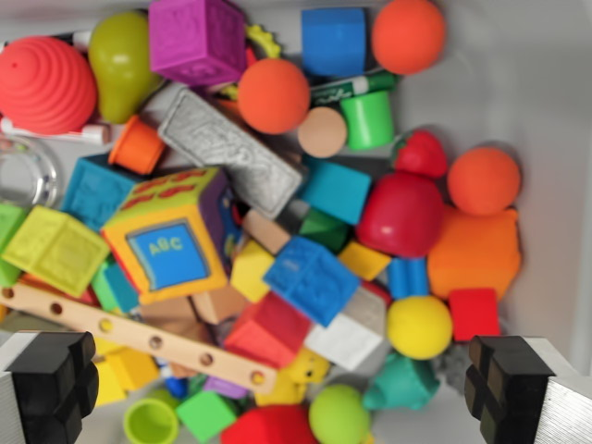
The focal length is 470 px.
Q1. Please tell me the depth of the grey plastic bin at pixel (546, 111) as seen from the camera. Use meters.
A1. 0.392 metres

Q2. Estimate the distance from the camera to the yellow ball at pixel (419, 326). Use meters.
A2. 0.436 metres

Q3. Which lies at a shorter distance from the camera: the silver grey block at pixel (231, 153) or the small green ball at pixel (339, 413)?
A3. The silver grey block

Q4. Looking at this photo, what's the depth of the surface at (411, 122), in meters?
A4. 0.450 metres

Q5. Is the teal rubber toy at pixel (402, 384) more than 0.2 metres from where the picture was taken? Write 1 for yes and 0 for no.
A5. 1

